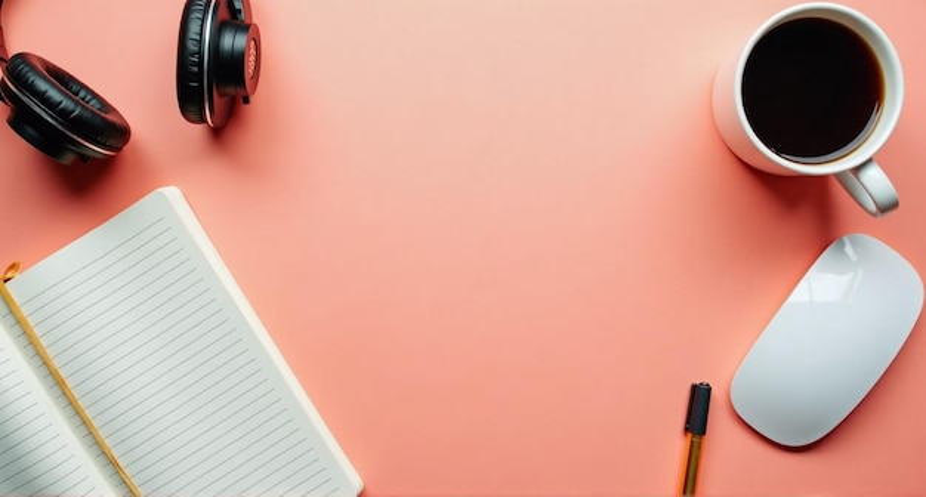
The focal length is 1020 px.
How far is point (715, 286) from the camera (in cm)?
52.9
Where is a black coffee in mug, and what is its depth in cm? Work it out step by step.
Pixel: (812, 90)
Opposite edges: (811, 163), (812, 18)
Apparent span = √((812 - 811)² + (163 - 18)²) = 145 px
Actual span ≈ 6.9 cm
Depth = focal length × actual span / apparent span = 1020 × 6.9 / 145 = 48.5 cm
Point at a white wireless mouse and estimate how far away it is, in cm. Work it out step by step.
Pixel: (829, 342)
Opposite edges: (759, 432), (897, 253)
Apparent span = √((897 - 759)² + (432 - 253)²) = 226 px
Actual span ≈ 11.3 cm
Depth = focal length × actual span / apparent span = 1020 × 11.3 / 226 = 51.0 cm
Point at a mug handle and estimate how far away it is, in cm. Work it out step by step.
Pixel: (870, 188)
Opposite edges: (845, 170), (894, 209)
Apparent span = √((894 - 845)² + (209 - 170)²) = 63 px
Actual span ≈ 2.8 cm
Depth = focal length × actual span / apparent span = 1020 × 2.8 / 63 = 45.3 cm
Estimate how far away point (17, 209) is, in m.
0.520
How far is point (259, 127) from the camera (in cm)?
52.1
